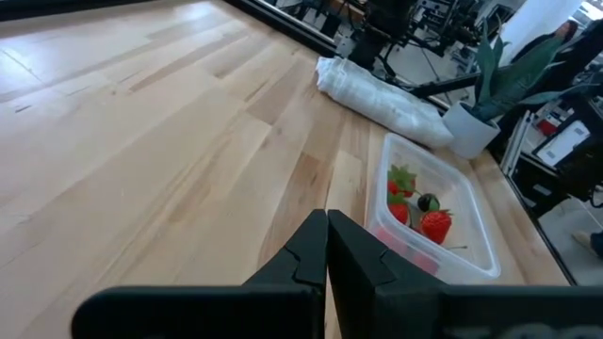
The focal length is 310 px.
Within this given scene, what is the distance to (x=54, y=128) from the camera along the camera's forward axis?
23.4cm

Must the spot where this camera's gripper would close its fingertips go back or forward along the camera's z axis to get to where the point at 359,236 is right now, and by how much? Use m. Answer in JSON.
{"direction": "back", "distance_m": 0.027}

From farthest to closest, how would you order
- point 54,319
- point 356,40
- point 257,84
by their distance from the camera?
1. point 356,40
2. point 257,84
3. point 54,319

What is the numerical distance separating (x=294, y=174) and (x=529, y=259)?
350 mm

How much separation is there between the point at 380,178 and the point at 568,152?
68.5 centimetres

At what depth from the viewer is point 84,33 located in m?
0.342

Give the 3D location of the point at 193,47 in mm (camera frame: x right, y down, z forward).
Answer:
(-158, -179, 434)

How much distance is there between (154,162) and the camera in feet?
0.832

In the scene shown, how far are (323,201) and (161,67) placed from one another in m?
0.250

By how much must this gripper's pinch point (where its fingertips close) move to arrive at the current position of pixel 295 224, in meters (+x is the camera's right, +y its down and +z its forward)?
(-0.018, 0.027, 0.163)

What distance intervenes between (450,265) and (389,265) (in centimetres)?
22.0

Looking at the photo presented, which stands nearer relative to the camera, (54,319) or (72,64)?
(54,319)

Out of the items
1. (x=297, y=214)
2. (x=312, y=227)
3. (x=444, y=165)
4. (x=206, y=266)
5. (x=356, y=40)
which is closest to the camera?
(x=312, y=227)

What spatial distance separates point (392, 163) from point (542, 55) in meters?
0.314

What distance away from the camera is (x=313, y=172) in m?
0.340

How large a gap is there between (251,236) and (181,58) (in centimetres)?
27.9

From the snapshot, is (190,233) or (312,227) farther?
(190,233)

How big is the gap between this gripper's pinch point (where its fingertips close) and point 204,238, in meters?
0.143

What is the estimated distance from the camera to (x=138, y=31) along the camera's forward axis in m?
0.399

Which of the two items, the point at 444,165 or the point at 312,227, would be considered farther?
the point at 444,165

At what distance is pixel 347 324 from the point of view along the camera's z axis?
7.9 cm

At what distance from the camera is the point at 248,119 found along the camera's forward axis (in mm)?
363

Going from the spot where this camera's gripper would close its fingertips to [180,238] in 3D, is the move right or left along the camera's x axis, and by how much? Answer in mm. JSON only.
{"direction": "left", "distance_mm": 97}

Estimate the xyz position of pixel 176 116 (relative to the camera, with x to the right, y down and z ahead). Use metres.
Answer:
(-0.129, -0.057, 0.309)

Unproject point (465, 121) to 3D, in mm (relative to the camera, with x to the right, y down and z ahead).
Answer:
(302, -94, 566)

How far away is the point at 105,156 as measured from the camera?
236mm

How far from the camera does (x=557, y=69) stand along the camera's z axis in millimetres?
580
